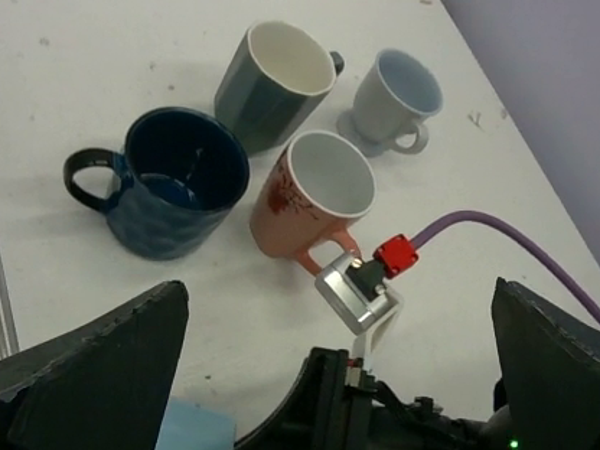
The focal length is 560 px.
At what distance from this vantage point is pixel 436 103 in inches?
22.82

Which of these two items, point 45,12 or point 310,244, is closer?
point 310,244

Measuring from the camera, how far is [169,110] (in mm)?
415

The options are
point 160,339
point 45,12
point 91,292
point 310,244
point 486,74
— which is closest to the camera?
point 160,339

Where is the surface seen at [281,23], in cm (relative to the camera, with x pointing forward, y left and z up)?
(48.4, 1.4, 17.2)

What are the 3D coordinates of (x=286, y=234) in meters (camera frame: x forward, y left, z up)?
(0.459, 0.010, -0.008)

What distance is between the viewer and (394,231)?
0.59 meters

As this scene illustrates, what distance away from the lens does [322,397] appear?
0.25 meters

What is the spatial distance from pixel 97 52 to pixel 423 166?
368mm

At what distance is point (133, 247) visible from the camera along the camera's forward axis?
435mm

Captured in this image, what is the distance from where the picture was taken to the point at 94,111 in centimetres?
49.0

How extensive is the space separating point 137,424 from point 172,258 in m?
0.33

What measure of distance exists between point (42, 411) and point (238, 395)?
1.131 feet

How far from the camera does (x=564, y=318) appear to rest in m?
0.10

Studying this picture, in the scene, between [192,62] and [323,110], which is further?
[323,110]

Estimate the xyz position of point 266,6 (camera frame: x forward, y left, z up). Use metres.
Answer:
(0.672, 0.039, 0.258)

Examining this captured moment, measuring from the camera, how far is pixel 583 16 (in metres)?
0.77

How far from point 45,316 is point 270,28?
282 millimetres

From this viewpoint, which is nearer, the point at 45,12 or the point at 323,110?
the point at 45,12

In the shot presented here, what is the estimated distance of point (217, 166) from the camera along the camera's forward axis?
0.45 m

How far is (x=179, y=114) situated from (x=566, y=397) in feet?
1.24

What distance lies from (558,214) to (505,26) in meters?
0.33

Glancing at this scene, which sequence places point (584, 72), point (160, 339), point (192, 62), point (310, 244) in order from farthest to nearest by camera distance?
point (584, 72), point (192, 62), point (310, 244), point (160, 339)
